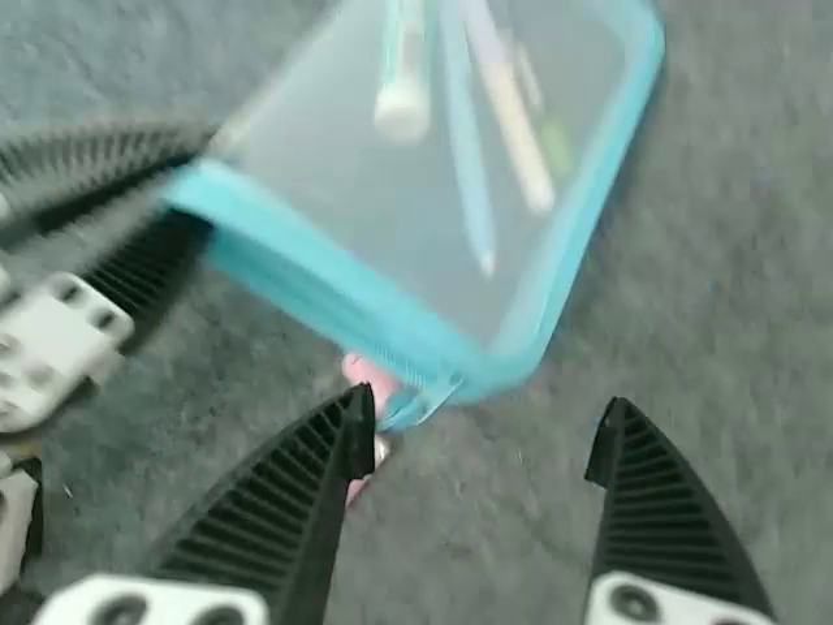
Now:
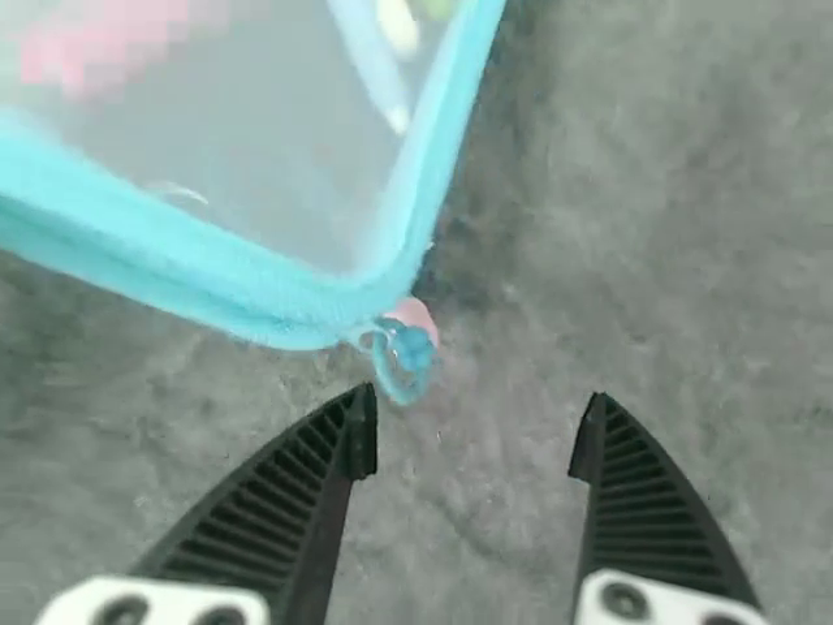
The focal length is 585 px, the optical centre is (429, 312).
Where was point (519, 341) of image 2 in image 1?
[589, 384]
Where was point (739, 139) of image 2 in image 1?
[772, 233]
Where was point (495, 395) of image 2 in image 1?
[567, 426]
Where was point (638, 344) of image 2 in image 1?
[685, 392]
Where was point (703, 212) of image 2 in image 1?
[741, 289]
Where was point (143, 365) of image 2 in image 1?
[297, 385]
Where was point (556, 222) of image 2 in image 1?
[622, 290]
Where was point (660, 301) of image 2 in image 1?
[704, 358]
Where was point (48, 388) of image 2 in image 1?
[224, 399]
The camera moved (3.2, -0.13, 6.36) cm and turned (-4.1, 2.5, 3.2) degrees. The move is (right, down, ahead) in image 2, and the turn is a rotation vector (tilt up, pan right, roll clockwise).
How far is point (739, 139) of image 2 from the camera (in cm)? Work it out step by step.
Same point in image 1: (772, 233)
Lens distortion: small
Without the rotation = (772, 233) rotated by (4.1, -2.5, -3.2) degrees = (737, 174)
Parallax in y = 174 - 139 = 35 px
Pixels from centre = 174 - 312 = -138 px
Depth = (focal length · move down - pixels from centre · move ahead) / parallax = (585 · (-0.13) - (-138) · 6.36) / 35 = (-76.05 - (-877.68)) / 35 = 801.63 / 35 = 22.9 cm
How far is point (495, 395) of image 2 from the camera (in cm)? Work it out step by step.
Same point in image 1: (567, 426)
Lens distortion: small
Without the rotation = (567, 426) rotated by (4.1, -2.5, -3.2) degrees = (544, 375)
Parallax in x = 544 - 495 = 49 px
Pixels from centre = 544 - 429 = 115 px
Depth = (focal length · move right - pixels from centre · move ahead) / parallax = (585 · 3.2 - 115 · 6.36) / 49 = (1872 - 731.4) / 49 = 1140.6 / 49 = 23.3 cm
